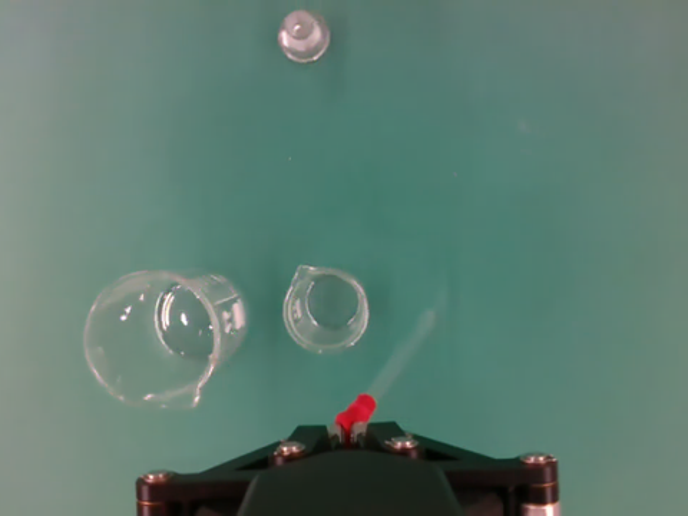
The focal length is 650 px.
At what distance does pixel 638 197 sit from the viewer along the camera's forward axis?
19.66 inches

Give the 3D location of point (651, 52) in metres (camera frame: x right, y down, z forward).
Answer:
(0.235, -0.157, 0.495)

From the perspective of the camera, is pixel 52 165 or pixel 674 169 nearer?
pixel 674 169

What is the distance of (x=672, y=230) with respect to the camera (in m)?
0.50

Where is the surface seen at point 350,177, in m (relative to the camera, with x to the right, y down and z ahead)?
(0.005, -0.064, 0.515)

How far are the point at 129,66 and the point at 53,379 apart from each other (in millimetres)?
262

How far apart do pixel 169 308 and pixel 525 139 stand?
313 mm

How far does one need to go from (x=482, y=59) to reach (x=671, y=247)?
0.677ft

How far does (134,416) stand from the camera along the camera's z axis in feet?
1.76

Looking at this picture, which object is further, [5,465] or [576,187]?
[5,465]

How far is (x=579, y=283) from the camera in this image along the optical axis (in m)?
0.51

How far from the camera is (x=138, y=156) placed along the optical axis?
0.53 meters

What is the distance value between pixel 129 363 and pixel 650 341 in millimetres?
416

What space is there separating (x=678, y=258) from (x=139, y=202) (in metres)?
0.43

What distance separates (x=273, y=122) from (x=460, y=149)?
0.15 meters

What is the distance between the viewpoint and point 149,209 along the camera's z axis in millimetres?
526

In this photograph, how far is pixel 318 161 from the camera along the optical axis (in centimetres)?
51.6

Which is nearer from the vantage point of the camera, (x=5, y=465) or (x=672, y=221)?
(x=672, y=221)

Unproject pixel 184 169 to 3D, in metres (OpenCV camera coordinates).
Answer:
(-0.128, -0.071, 0.523)

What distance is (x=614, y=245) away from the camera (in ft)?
1.65

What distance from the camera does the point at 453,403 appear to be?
0.52 meters
